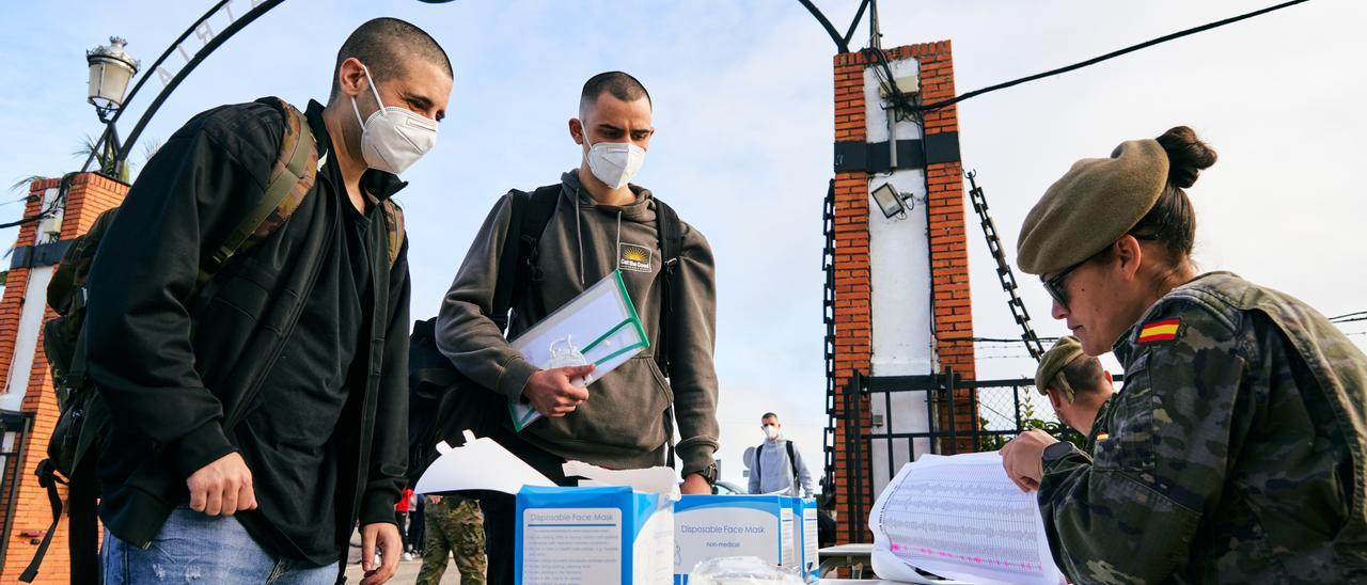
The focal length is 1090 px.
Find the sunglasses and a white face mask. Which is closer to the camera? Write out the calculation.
Sunglasses: pixel (1063, 274), depth ≈ 142.9 cm
White face mask: pixel (393, 135), depth ≈ 167.2 cm
Comparison: 142.9 < 167.2
Closer: sunglasses
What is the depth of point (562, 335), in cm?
172.7
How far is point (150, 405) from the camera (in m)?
1.228
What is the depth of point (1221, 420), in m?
1.162
